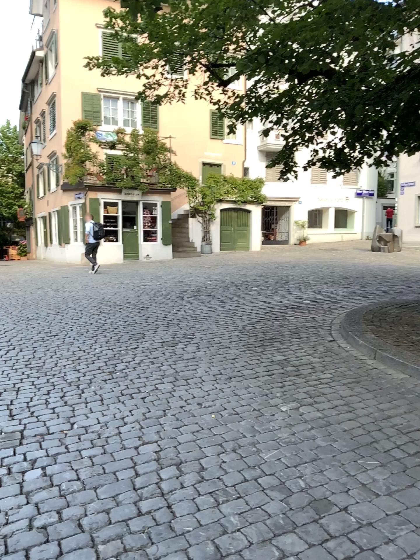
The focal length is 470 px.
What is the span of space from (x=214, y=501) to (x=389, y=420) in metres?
1.60

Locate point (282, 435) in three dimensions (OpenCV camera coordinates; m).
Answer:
(0.49, 1.07, 3.18)

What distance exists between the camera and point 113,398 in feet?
12.9

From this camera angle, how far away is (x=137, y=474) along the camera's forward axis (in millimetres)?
2721

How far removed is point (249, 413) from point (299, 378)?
92 cm

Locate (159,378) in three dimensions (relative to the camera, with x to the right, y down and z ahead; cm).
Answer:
(-49, 95, 442)

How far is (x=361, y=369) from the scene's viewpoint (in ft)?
14.7

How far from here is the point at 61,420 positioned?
352cm

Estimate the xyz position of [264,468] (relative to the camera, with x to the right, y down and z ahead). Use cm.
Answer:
(32, 112, 276)

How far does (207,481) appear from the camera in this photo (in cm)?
263

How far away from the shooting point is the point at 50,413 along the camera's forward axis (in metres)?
3.65

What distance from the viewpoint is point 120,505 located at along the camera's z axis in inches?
96.0

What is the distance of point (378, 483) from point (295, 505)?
0.53m

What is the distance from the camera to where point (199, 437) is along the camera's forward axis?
10.4 feet

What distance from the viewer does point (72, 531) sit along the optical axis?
88.3 inches
